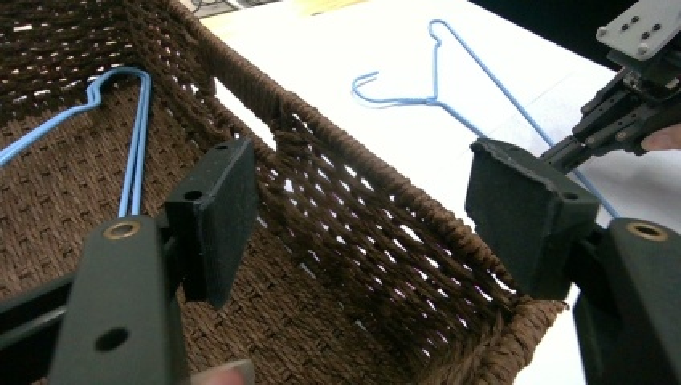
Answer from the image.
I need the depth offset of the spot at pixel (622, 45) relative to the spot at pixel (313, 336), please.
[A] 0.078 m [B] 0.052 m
B
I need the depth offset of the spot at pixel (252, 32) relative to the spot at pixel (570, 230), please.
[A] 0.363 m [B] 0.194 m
A
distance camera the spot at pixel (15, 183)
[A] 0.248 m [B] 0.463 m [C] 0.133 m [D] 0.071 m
A
